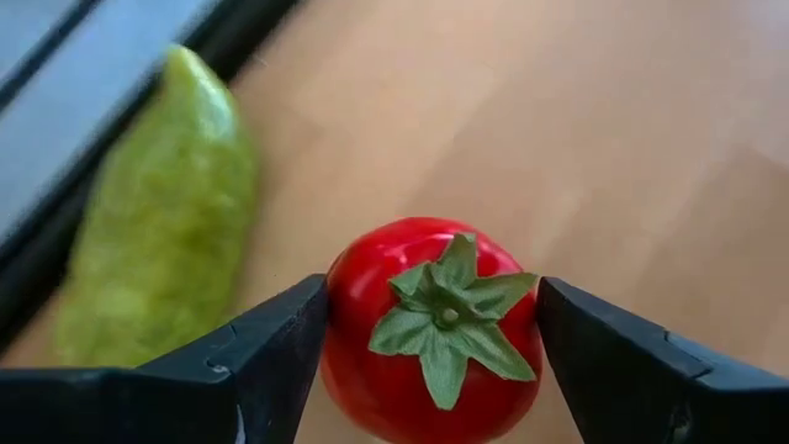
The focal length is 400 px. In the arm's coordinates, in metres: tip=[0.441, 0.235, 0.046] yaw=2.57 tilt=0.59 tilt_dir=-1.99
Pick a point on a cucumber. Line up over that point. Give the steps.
Cucumber: pixel (148, 222)
Going straight down, the gripper lands at: (434, 295)
Offset right in the image ≈ -0.099 m
Offset up in the image ≈ 0.027 m
Image right, in the arm's axes = (cos(yaw), sin(yaw)) = (cos(2.57), sin(2.57)) = (-0.841, 0.541)
Image up, in the arm's axes = (-sin(yaw), cos(yaw)) = (-0.541, -0.841)
Move = offset right × image right + offset up × image up = -0.099 × (-0.841, 0.541) + 0.027 × (-0.541, -0.841) = (0.069, -0.076) m
Target = tip + move = (0.441, 0.235) + (0.069, -0.076) = (0.510, 0.159) m
Distance to move = √(0.069² + (-0.076)²) = 0.103 m
Lined up before the move (within 0.02 m)? 0.103 ≥ 0.02, so no
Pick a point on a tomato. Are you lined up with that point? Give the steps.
Tomato: pixel (427, 327)
Going straight down, the gripper lands at: (434, 295)
Offset right in the image ≈ -0.002 m
Offset up in the image ≈ -0.008 m
Image right, in the arm's axes = (cos(yaw), sin(yaw)) = (cos(2.57), sin(2.57)) = (-0.841, 0.541)
Image up, in the arm's axes = (-sin(yaw), cos(yaw)) = (-0.541, -0.841)
Move = offset right × image right + offset up × image up = -0.002 × (-0.841, 0.541) + (-0.008) × (-0.541, -0.841) = (0.006, 0.006) m
Target = tip + move = (0.441, 0.235) + (0.006, 0.006) = (0.447, 0.241) m
Distance to move = √(0.006² + 0.006²) = 0.008 m
Lined up (within 0.02 m)? 0.008 < 0.02, so yes
